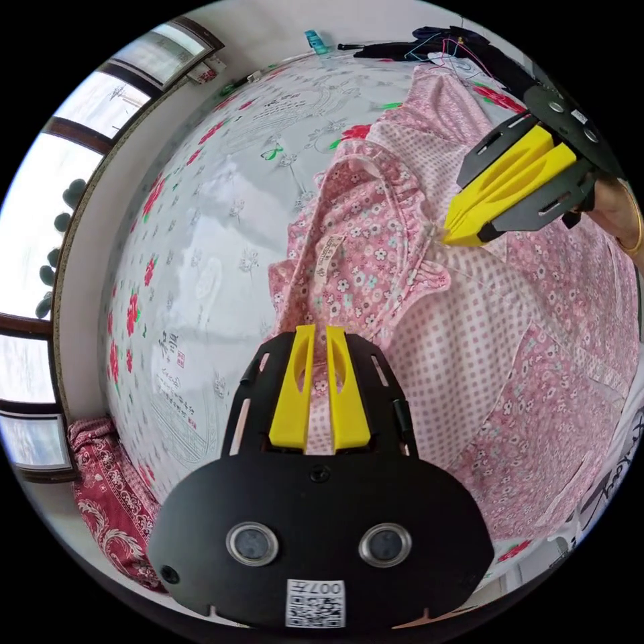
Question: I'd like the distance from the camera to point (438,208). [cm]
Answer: 14.0 cm

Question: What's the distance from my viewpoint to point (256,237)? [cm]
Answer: 21.6 cm

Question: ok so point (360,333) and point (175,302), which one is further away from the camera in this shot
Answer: point (175,302)

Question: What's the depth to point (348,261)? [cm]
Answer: 17.0 cm

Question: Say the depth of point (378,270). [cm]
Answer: 16.1 cm

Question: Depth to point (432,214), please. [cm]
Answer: 14.0 cm

